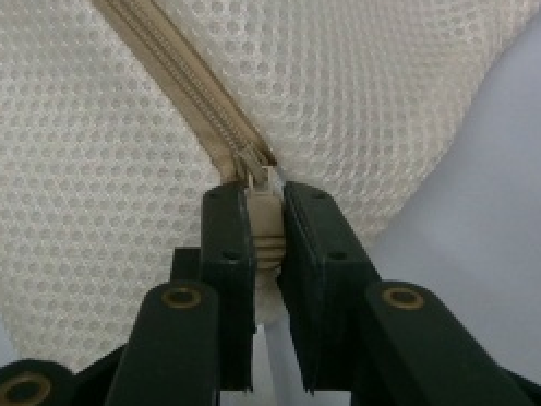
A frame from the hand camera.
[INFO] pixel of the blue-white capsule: Not found.
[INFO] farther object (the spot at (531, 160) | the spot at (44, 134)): The spot at (531, 160).
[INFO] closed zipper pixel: (153, 38)
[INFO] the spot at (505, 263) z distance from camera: 14.2 centimetres.
